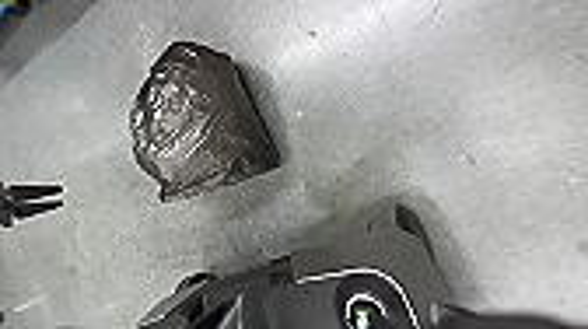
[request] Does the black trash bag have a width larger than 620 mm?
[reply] no
